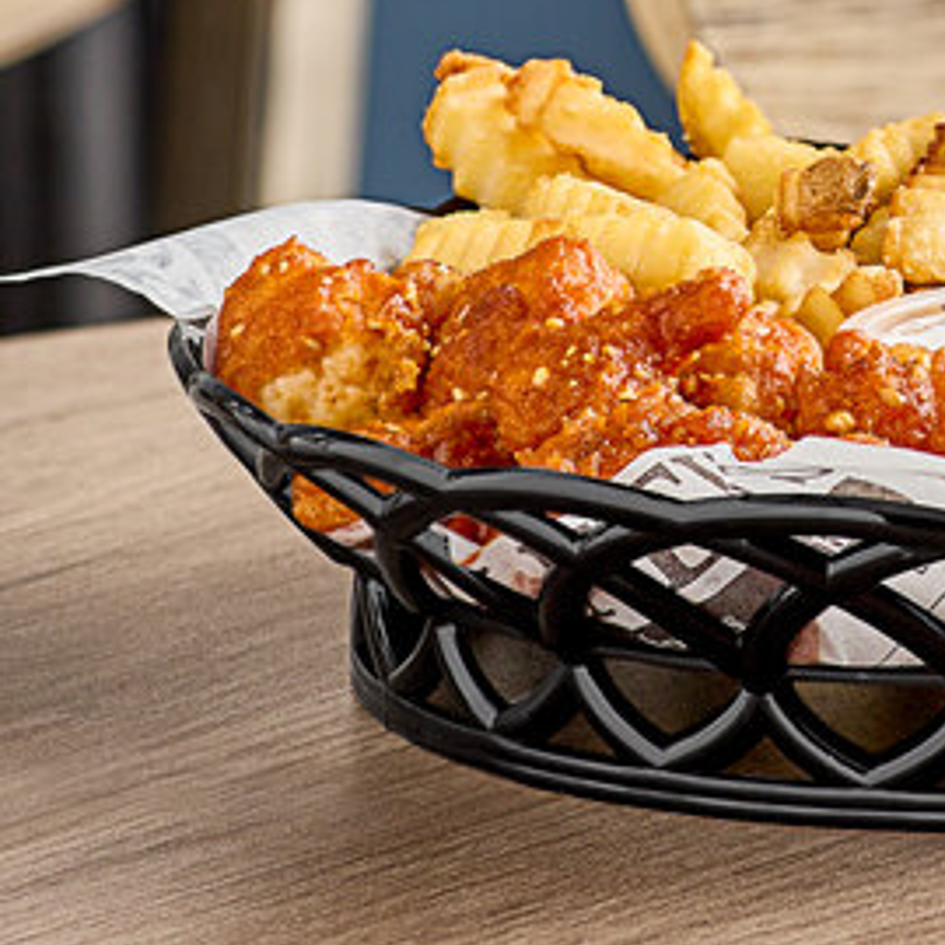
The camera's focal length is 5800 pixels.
Question: For this image, is the crinkle cut french fry at (621, 145) less than 40 centimeters away from the camera? Return JSON.
Answer: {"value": false}

Question: What is the depth value of point (355, 761)? (Unit: centimetres) Return JSON.
Answer: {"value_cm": 91.6}

Question: farther from camera: point (292, 43) or point (761, 656)? Return JSON.
Answer: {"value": "point (292, 43)"}

Question: distance camera point (54, 127)
(Unit: centimetres) Return JSON.
Answer: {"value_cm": 224.1}

